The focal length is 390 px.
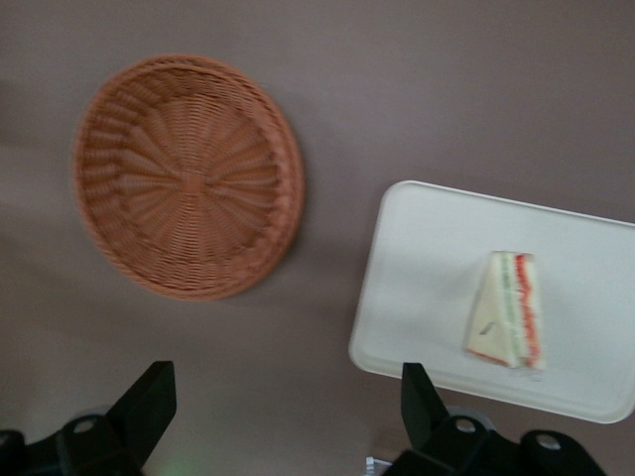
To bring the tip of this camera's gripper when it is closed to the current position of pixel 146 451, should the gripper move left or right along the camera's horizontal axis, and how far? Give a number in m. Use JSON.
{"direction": "left", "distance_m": 0.044}

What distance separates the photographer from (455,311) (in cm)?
51.0

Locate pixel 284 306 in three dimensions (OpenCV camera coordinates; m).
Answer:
(-0.050, 0.089, 0.536)

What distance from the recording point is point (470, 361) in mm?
521

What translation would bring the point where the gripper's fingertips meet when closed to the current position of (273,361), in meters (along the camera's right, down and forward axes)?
(-0.055, 0.118, 0.391)

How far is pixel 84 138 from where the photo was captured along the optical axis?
1.525 feet

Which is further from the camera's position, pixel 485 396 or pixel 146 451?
pixel 485 396

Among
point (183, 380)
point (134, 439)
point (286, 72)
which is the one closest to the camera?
point (134, 439)

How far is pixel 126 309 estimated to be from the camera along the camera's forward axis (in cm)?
56.5

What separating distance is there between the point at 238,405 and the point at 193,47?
1.642ft

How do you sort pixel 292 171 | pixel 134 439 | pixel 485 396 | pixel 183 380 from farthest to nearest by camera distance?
pixel 183 380
pixel 485 396
pixel 292 171
pixel 134 439

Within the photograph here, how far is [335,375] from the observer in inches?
21.58

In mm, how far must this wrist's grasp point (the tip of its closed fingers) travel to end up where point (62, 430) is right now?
84

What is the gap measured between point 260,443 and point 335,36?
580 mm

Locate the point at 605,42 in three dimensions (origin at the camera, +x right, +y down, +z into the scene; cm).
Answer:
(32.1, -22.7, 43.2)

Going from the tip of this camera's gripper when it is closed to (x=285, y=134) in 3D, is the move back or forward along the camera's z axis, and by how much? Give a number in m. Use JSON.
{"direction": "forward", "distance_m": 0.269}

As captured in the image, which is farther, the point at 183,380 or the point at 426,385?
the point at 183,380

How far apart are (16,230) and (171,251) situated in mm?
246

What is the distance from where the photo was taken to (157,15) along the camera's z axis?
47.9 centimetres

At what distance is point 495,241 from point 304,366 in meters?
0.311

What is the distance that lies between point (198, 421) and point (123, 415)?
543mm

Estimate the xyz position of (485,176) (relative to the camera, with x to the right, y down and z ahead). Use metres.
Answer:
(0.204, -0.083, 0.474)

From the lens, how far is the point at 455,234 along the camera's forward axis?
19.32 inches

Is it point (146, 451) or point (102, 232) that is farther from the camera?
point (102, 232)

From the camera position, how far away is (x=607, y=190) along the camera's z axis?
1.515 ft

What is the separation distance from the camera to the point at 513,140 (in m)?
0.462

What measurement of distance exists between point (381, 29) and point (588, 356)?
493 millimetres
